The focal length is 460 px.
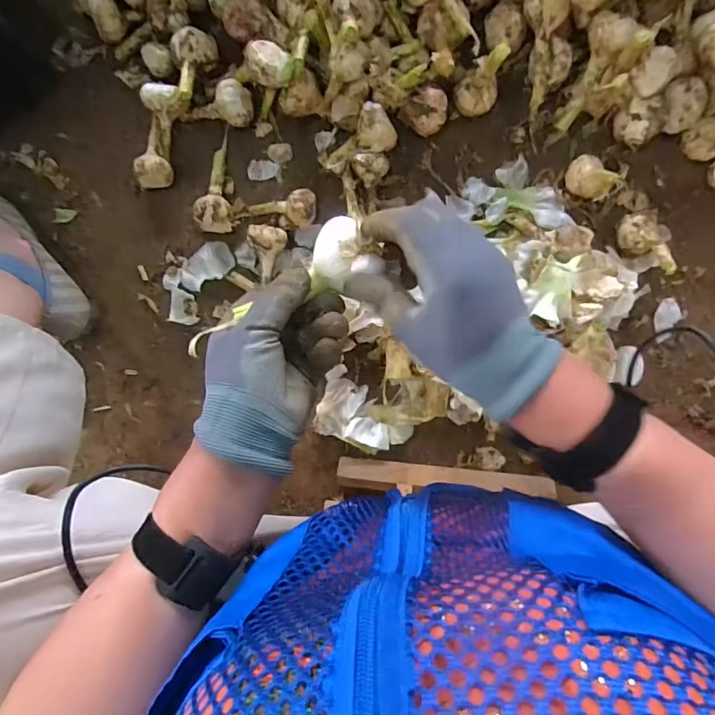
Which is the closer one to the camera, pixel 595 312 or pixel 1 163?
pixel 595 312

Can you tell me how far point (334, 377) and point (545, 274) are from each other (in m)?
0.295

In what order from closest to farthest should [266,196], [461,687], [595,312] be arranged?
[461,687] → [595,312] → [266,196]

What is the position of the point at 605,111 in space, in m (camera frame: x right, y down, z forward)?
(0.309, -0.306, 0.576)

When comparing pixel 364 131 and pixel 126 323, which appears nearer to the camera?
pixel 364 131

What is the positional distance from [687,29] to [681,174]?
0.536 feet

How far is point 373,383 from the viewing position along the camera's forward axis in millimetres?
636

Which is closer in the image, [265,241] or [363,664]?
[363,664]

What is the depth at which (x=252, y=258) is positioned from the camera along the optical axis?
62.3cm

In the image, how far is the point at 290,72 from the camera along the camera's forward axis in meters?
0.547

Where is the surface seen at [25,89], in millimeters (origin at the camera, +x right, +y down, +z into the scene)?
(-442, -356, 616)

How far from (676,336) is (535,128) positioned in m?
0.330

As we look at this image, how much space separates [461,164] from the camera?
60.1 cm

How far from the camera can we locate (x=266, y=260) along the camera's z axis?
0.605 metres

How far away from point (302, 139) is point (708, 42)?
47.5cm

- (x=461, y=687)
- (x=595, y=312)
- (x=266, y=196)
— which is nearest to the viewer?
(x=461, y=687)

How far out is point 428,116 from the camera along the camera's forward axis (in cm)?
56.5

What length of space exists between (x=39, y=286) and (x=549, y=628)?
627 mm

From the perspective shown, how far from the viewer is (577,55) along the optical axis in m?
0.576

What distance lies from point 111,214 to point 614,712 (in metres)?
0.717

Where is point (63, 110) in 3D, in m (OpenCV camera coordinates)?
(-0.395, -0.332, 0.624)

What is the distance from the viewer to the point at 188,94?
56.8cm

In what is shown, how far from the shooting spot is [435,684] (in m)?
0.148
